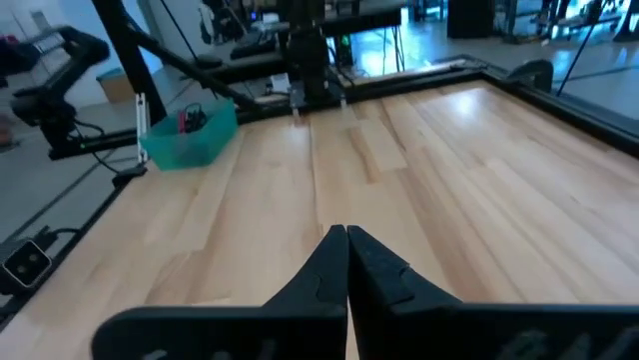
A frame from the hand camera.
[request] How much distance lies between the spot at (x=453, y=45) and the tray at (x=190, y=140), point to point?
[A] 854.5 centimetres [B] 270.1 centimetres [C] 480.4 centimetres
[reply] [C]
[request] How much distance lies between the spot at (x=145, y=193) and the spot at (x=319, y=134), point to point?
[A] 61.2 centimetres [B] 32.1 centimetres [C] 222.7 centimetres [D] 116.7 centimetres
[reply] [B]
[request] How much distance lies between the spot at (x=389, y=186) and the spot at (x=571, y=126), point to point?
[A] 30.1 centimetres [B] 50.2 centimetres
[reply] [A]
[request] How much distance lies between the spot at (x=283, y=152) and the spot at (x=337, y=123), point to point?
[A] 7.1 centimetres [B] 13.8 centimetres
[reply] [B]
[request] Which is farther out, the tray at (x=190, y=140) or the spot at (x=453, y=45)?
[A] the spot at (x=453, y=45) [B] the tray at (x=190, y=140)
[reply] [A]
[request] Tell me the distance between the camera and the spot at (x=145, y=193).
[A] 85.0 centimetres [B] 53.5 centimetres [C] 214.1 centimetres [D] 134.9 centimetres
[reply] [B]
